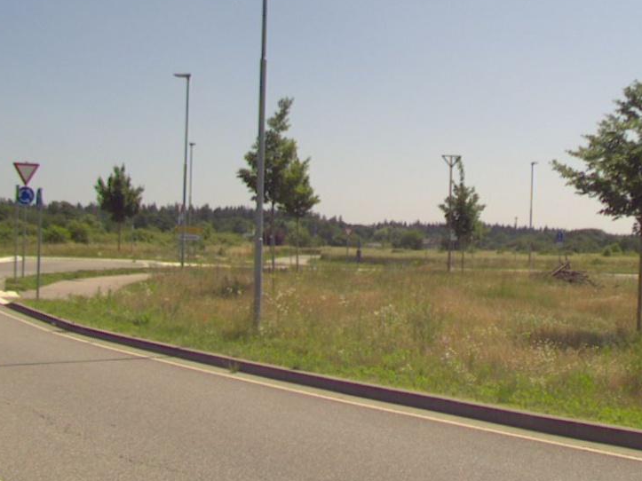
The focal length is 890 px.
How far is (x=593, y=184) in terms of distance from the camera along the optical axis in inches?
589

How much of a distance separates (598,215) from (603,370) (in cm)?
507

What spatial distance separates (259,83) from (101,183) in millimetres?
55078

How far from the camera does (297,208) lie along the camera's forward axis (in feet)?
123

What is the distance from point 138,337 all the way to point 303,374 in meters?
5.46

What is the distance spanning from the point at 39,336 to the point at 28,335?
37 cm

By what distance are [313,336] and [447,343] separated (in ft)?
7.68

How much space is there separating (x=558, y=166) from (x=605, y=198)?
950 mm

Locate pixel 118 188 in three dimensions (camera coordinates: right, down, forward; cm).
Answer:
(-1541, -385, 6856)

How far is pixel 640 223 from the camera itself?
1495cm

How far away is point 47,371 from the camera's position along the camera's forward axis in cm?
1187

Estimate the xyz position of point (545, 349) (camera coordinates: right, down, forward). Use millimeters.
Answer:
(3066, 1439, 11953)

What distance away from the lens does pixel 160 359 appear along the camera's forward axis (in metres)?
13.7

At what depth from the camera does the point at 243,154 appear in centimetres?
2494

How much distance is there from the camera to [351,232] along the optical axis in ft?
157

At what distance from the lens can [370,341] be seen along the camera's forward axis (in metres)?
13.6

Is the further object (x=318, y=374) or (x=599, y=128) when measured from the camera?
(x=599, y=128)

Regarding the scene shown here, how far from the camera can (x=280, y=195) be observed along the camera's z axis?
24891 mm

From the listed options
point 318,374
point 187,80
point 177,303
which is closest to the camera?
point 318,374

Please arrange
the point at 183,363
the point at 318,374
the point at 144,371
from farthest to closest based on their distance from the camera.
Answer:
the point at 183,363
the point at 144,371
the point at 318,374

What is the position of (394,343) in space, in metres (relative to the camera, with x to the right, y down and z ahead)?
(1.13, 1.53, 13.46)

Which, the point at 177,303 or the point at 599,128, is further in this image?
the point at 177,303

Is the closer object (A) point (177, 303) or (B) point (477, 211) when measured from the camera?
(A) point (177, 303)
